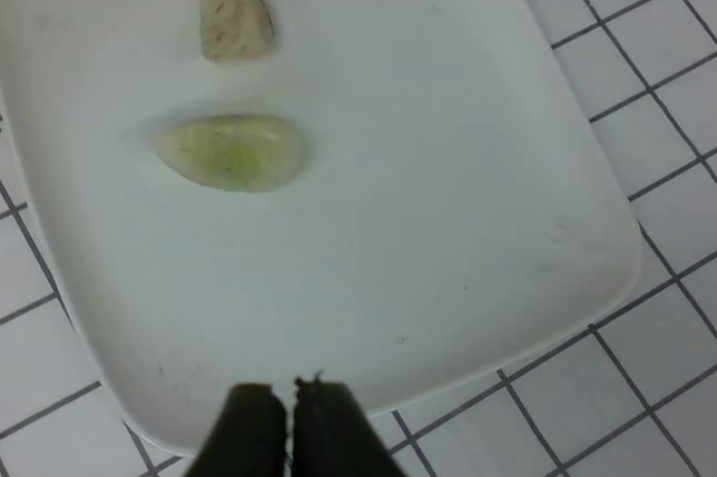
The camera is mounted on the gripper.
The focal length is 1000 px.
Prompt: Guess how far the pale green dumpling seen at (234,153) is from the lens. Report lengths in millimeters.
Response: 403 millimeters

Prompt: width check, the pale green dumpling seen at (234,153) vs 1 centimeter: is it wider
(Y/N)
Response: Y

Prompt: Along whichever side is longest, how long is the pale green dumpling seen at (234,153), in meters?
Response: 0.059 meters

